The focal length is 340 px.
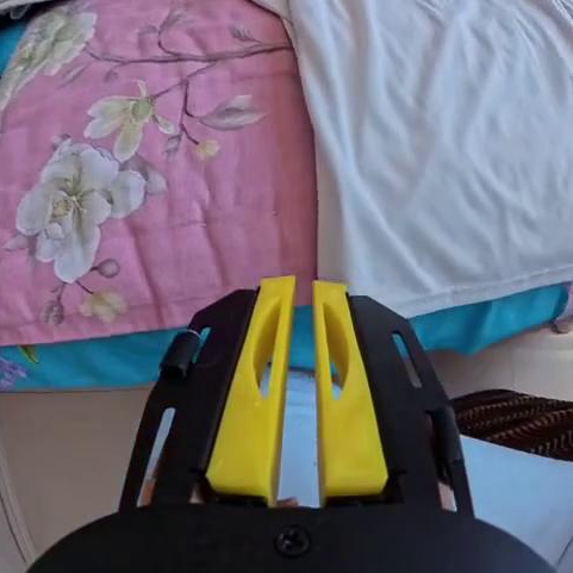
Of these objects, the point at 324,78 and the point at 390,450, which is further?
the point at 324,78

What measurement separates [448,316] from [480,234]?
9.3 cm

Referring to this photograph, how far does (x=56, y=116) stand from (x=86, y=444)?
95.7 centimetres

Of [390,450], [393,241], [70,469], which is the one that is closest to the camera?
[390,450]

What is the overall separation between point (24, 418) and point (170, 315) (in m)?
1.065

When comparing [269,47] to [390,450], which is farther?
[269,47]

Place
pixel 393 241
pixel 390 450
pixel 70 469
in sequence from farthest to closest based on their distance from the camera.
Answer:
pixel 70 469 > pixel 393 241 > pixel 390 450

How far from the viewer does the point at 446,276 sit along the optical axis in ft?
0.939

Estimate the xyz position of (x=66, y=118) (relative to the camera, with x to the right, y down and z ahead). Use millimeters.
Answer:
(-239, -177, 289)

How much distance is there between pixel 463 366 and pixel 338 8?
938 mm

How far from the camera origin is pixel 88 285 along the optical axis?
281 mm

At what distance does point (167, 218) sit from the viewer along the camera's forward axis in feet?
0.921

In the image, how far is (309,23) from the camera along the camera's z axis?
0.289 metres

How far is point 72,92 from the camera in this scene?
29.4 cm

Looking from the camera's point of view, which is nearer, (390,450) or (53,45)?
(390,450)

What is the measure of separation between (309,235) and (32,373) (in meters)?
0.363

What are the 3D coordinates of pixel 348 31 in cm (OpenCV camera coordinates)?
(6.4, -27.6, 29.7)

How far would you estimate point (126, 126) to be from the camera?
0.938ft

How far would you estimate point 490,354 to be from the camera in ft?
2.976

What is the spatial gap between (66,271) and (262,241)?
190 mm

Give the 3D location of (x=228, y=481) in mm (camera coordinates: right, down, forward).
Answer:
(-12, 40, 62)

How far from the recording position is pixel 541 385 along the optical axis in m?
0.891

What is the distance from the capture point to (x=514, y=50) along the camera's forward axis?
0.311 meters
